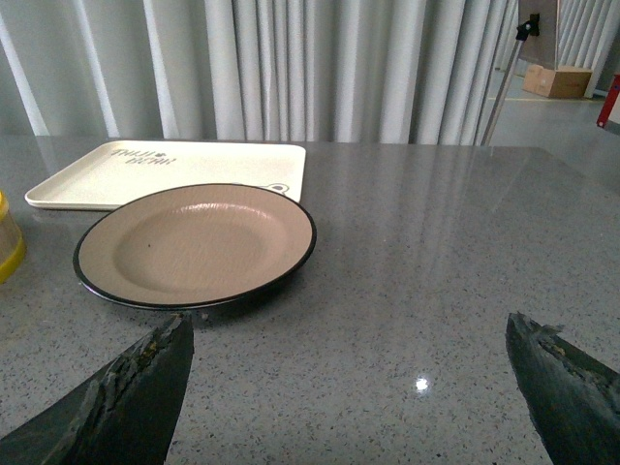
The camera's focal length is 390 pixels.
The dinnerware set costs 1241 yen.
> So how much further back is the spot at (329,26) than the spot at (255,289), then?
40.8 cm.
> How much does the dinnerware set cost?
The dinnerware set costs 1241 yen.
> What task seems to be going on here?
handling dishes on a table
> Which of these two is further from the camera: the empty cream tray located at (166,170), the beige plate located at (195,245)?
The empty cream tray.
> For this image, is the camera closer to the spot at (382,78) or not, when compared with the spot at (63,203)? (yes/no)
No.
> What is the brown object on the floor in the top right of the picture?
a cardboard box
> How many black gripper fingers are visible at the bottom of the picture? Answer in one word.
Two
